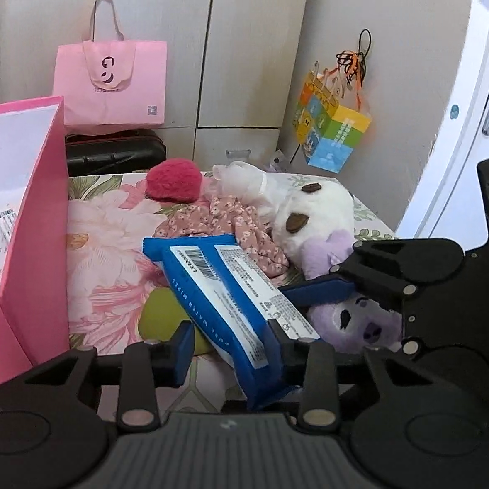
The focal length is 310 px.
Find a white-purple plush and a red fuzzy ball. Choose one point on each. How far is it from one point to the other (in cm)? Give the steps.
White-purple plush: pixel (317, 219), depth ≈ 23.8 cm
Red fuzzy ball: pixel (173, 181), depth ≈ 31.5 cm
Offset across the image ≈ 13.6 cm
Depth offset = 31.5 - 23.8 = 7.7 cm
Distance = √(offset across the image² + depth offset²) = √(13.6² + 7.7²) = 15.6 cm
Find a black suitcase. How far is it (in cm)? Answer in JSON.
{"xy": [114, 148], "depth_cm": 75.7}
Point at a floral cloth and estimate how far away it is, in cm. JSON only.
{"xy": [242, 223], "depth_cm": 25.0}
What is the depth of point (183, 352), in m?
0.119
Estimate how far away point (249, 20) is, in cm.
80.4
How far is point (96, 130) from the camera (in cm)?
74.7
